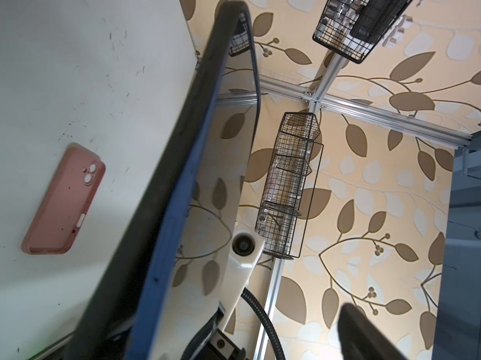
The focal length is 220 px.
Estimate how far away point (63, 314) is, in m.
0.384
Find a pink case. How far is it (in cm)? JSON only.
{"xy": [55, 227], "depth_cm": 32.0}
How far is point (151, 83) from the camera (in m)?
0.475
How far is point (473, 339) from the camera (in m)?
2.307
